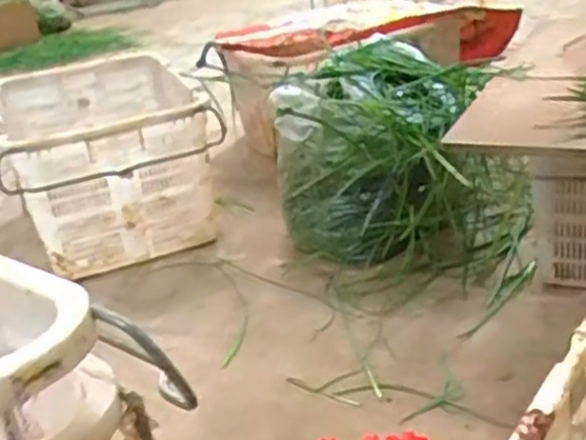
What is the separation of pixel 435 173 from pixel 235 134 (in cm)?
77.6

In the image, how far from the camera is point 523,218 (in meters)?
1.745

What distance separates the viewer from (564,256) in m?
1.441

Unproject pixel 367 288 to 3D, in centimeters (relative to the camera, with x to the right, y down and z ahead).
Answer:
(15.8, 14.6, 159.7)

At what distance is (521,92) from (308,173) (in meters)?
0.470

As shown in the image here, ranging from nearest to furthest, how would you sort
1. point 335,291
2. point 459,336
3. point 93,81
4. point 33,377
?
point 33,377
point 459,336
point 335,291
point 93,81

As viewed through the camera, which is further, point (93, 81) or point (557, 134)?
point (93, 81)

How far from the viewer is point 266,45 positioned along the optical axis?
6.614 ft

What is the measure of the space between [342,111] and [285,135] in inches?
6.76

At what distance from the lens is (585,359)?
28.45 inches

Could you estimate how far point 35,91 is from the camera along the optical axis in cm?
204.1

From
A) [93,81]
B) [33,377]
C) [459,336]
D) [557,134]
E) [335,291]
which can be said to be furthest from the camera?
[93,81]

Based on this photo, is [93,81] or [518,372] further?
[93,81]

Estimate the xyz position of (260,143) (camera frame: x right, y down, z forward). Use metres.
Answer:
(-0.091, -0.213, 2.125)

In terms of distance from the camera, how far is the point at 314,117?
148.7 cm

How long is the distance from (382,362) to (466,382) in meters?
0.151

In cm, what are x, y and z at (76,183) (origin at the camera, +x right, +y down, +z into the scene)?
(-45.5, -7.6, 161.4)

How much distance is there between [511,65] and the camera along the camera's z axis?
154.7 cm

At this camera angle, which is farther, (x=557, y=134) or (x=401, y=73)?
(x=401, y=73)

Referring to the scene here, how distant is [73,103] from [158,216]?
579 mm

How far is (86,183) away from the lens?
5.316ft

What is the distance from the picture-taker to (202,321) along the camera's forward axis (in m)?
1.493

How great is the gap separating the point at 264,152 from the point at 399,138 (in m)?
0.701
